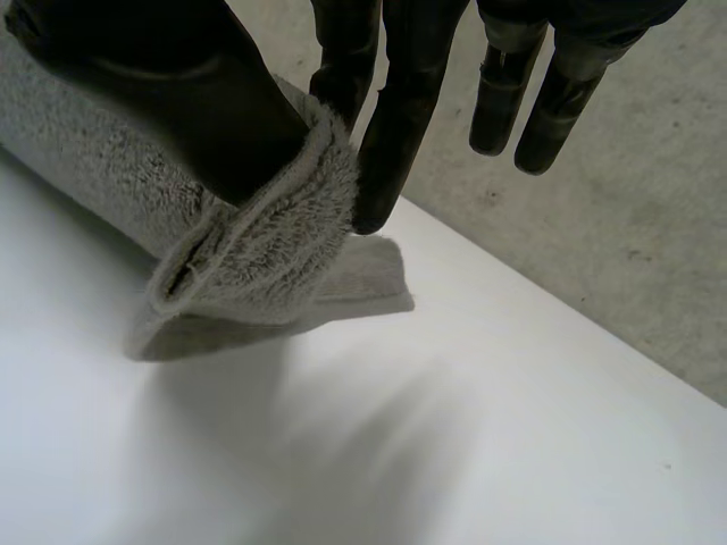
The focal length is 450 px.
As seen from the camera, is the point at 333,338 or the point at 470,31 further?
the point at 470,31

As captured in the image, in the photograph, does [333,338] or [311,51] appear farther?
[311,51]

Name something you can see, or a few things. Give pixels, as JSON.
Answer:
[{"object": "towel", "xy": [244, 257]}]

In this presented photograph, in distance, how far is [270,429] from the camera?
0.276m

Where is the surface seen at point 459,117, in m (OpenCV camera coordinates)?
(0.150, -0.228, 0.672)

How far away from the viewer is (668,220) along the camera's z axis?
1.849 feet

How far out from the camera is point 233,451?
25.5cm

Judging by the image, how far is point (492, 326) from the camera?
0.495 metres

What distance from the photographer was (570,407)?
1.428ft

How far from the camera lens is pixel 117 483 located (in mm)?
216

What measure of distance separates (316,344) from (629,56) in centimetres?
53.2

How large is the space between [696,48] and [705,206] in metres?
0.185

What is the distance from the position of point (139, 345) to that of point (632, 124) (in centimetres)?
60.9

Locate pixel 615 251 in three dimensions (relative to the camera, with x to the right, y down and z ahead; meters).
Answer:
(0.345, -0.023, 0.600)

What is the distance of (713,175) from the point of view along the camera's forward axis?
532 mm

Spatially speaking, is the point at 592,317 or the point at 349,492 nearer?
the point at 349,492

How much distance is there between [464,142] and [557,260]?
222 mm

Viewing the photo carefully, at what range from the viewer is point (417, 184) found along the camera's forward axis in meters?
0.726
